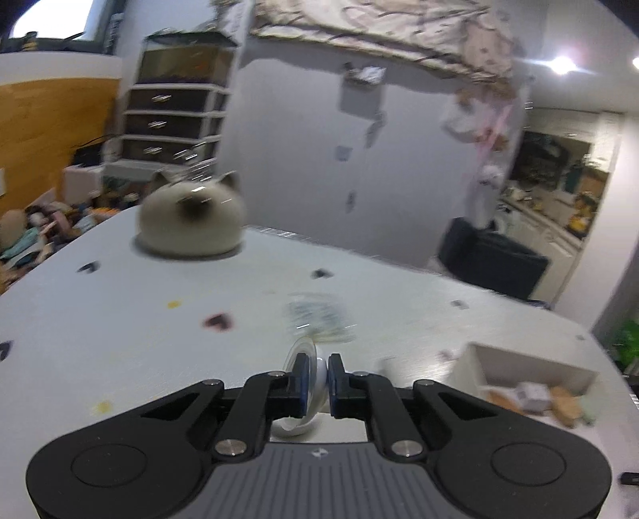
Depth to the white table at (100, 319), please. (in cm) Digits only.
25.8
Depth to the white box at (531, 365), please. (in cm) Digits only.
31.7
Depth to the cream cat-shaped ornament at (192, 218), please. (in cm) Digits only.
37.3
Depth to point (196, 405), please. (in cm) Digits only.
7.7
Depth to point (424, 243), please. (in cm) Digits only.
113.9
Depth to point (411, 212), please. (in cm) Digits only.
108.7
